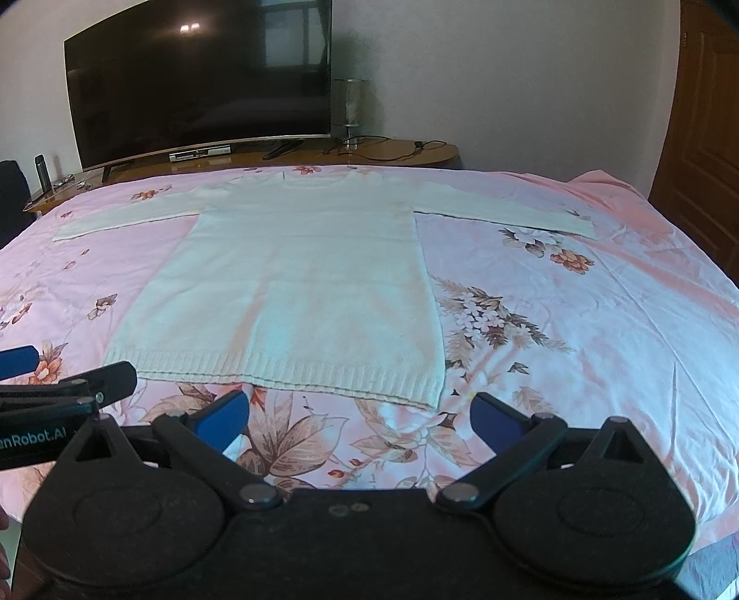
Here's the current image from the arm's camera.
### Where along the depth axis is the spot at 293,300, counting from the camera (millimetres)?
around 383 millimetres

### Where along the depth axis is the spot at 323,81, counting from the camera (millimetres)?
around 990 millimetres

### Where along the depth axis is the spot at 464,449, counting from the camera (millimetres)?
around 252 millimetres

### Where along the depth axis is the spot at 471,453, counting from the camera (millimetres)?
around 249 millimetres

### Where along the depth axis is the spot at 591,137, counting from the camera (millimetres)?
around 1230 millimetres

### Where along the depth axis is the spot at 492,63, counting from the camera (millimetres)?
around 1092 millimetres

